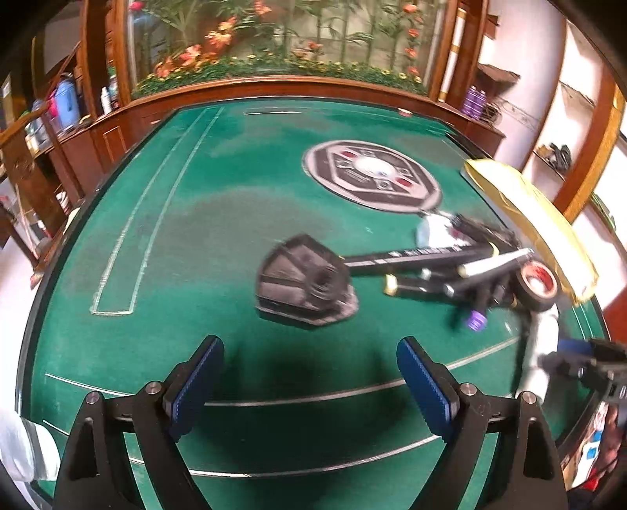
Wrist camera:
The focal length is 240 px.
1. distance camera the pens at pixel (451, 271)
Give it in inches.
Approx. 7.0in.
